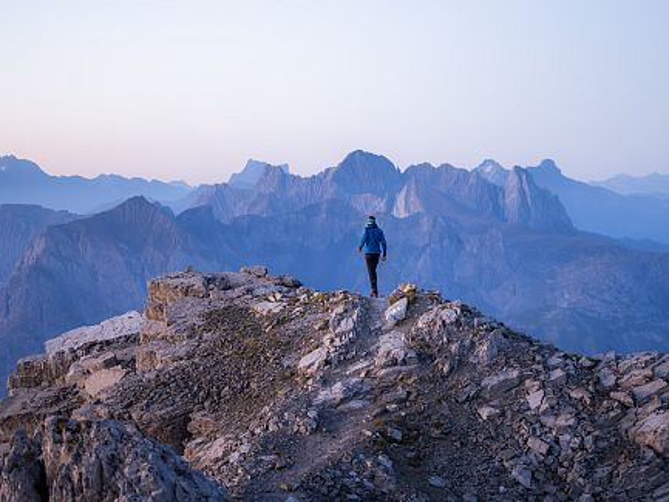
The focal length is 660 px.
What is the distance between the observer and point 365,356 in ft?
63.9

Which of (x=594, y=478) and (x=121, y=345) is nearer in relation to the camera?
(x=594, y=478)

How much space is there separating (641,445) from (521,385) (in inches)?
134

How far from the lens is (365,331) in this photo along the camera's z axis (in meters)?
20.6

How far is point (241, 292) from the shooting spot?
2707 centimetres

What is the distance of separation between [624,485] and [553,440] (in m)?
1.85

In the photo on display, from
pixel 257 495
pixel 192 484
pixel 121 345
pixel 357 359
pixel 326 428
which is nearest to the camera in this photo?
pixel 192 484

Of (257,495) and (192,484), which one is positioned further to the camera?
(257,495)

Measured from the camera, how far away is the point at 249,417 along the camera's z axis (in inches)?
706

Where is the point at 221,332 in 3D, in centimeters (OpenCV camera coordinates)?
(-389, 287, 2345)

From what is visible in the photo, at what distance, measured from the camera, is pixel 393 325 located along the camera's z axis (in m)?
20.7

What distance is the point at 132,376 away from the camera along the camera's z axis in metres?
22.8

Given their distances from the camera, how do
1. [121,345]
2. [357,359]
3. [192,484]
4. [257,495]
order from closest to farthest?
[192,484], [257,495], [357,359], [121,345]

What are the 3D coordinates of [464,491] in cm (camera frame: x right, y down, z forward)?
(290, 541, 1452)

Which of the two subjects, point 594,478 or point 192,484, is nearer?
point 192,484

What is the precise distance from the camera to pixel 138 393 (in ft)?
67.5

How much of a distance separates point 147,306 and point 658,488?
78.1 feet

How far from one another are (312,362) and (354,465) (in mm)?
5201

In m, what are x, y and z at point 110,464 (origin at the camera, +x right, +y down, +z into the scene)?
(-3.84, 3.69, 11.79)

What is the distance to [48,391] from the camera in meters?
26.8

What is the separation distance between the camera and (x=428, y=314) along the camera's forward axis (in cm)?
2009

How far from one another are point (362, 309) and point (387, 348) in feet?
8.51

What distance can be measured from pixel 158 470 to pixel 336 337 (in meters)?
9.30
